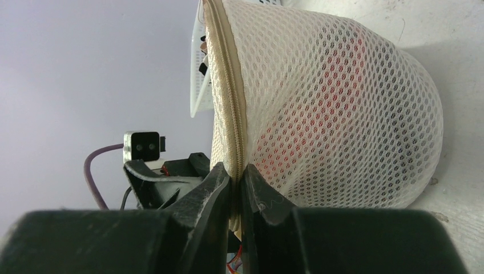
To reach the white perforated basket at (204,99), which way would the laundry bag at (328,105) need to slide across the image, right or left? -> left
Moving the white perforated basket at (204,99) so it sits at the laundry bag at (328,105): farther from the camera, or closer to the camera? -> closer
